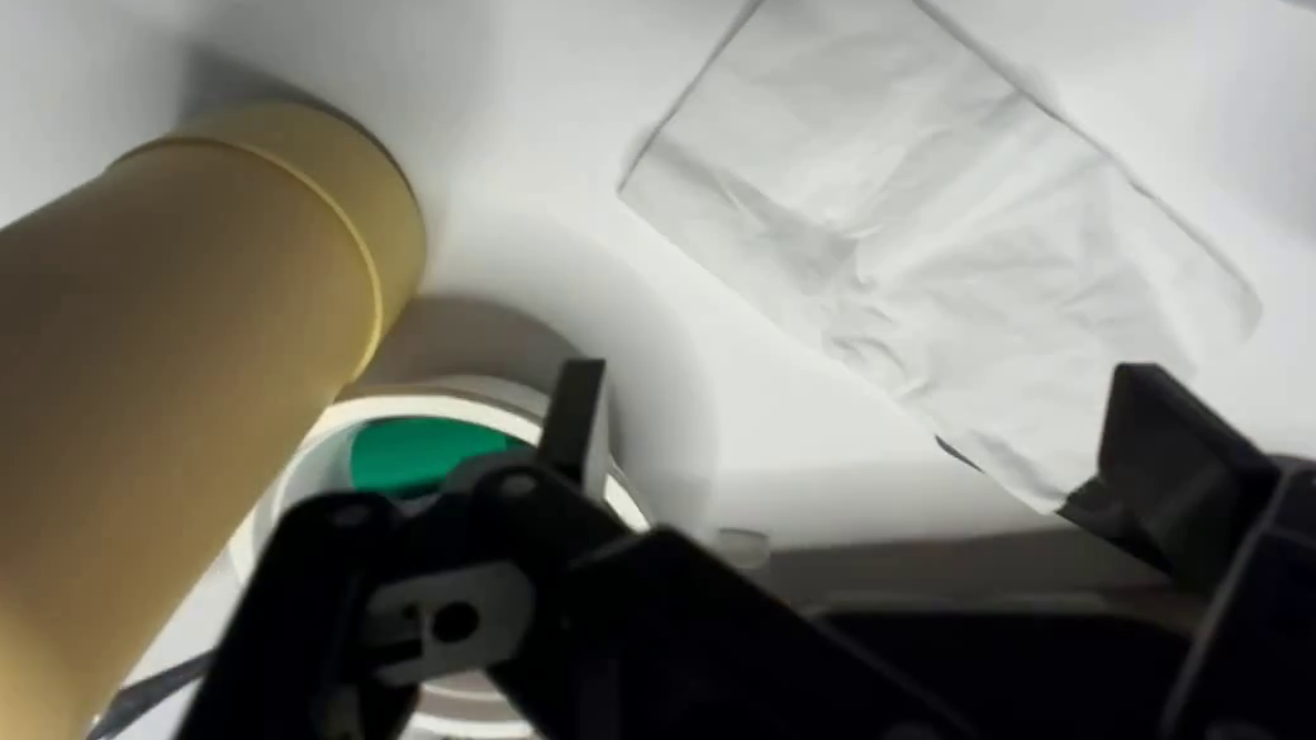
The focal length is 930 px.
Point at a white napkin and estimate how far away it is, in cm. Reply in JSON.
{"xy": [918, 222], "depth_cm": 31.7}
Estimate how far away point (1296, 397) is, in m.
0.335
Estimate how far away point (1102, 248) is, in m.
0.315
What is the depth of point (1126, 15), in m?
0.282
